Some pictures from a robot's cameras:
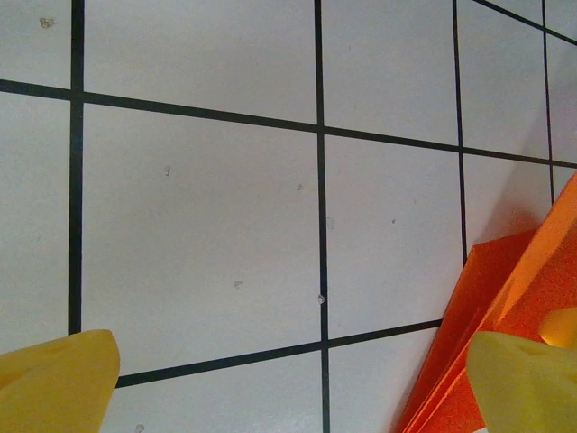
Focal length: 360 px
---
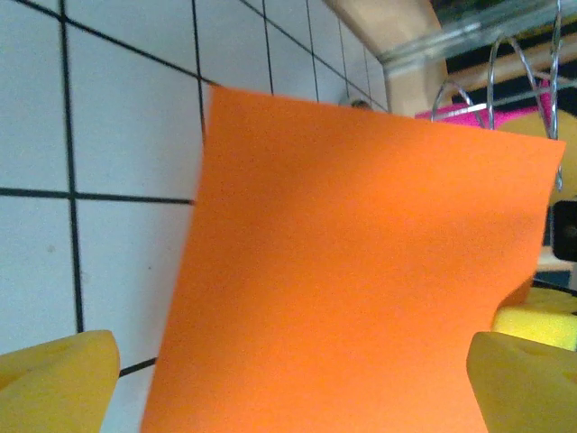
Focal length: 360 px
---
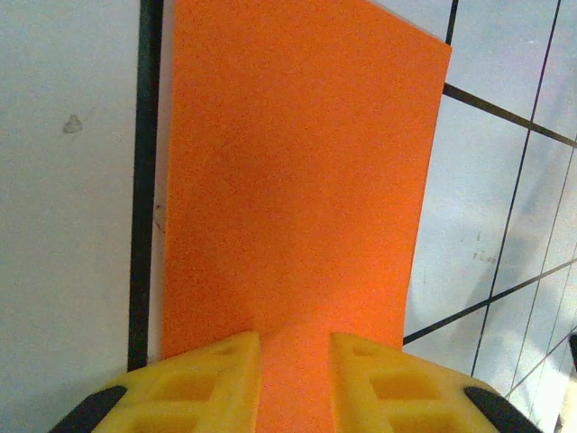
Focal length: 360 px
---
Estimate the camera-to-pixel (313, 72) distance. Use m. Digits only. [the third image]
0.086

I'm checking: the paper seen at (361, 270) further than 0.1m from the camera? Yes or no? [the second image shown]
yes

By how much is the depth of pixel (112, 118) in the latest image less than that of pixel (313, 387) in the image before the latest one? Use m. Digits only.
0.129

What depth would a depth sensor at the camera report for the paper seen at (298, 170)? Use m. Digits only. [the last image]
0.090

